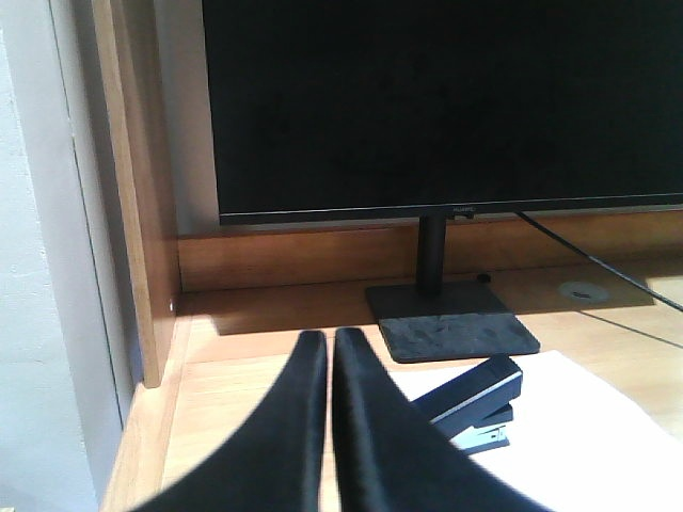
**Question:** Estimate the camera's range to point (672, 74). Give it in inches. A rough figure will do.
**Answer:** 22 in.

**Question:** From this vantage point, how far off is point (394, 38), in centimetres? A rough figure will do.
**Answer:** 52 cm.

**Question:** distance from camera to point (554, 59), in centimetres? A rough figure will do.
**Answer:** 55 cm.

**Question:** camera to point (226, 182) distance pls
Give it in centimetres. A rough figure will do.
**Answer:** 54 cm.

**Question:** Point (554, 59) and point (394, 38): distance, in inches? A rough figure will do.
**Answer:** 7 in.

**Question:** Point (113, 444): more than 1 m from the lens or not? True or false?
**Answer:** False.

